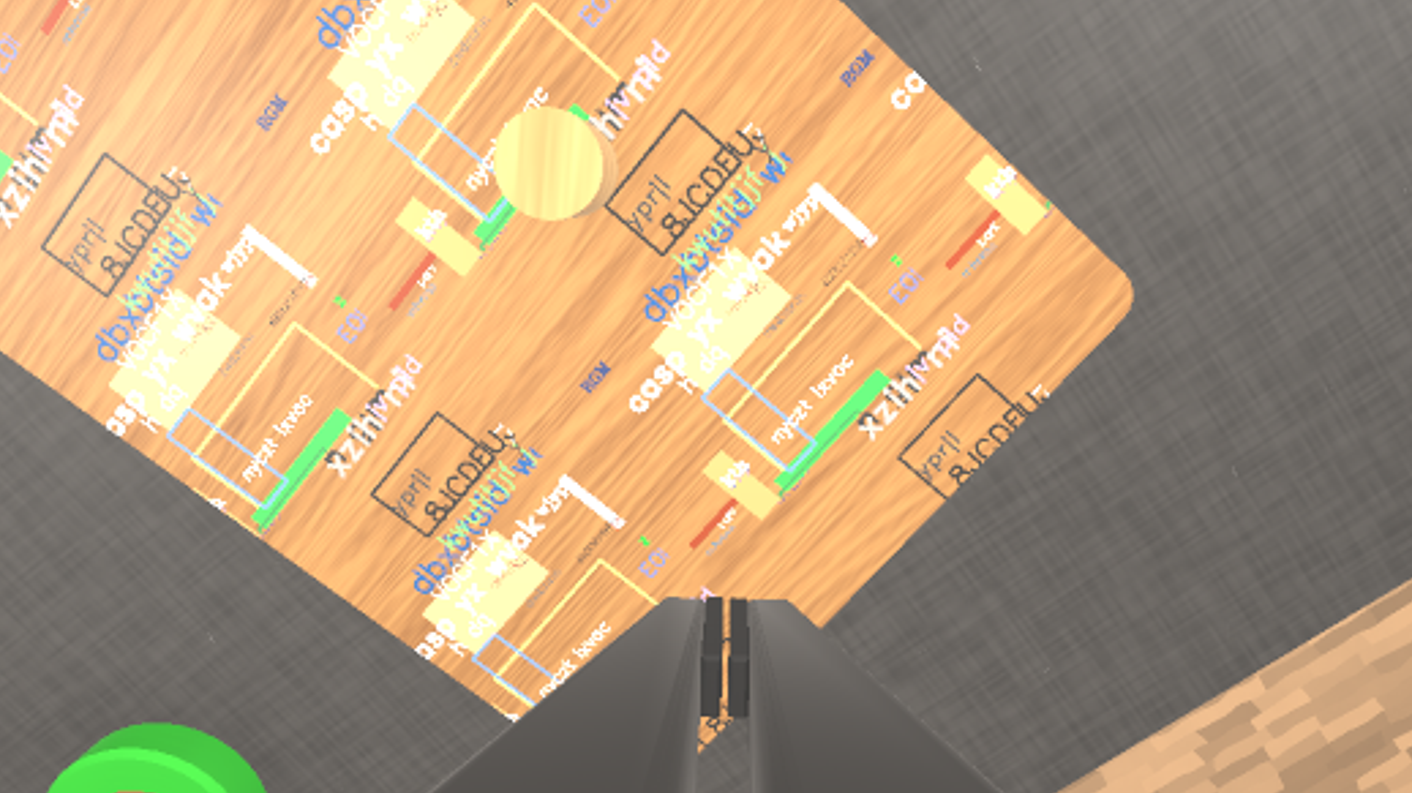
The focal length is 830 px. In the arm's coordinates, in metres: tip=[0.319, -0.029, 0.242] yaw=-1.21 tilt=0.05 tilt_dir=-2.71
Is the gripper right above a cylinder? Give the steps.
Cylinder: at (554, 164)
Going straight down, the gripper lands at: (730, 337)
Offset right in the image ≈ -0.060 m
Offset up in the image ≈ 0.063 m
Image right, in the arm's axes = (cos(yaw), sin(yaw)) = (cos(-1.21), sin(-1.21)) = (0.353, -0.936)
Image up, in the arm's axes = (-sin(yaw), cos(yaw)) = (0.936, 0.353)
Move = offset right × image right + offset up × image up = -0.060 × (0.353, -0.936) + 0.063 × (0.936, 0.353) = (0.038, 0.078) m
Goal = tip + move = (0.319, -0.029) + (0.038, 0.078) = (0.357, 0.049) m
Length of the move = √(0.038² + 0.078²) = 0.087 m
Lined up (within 0.02 m)? 0.087 ≥ 0.02, so no
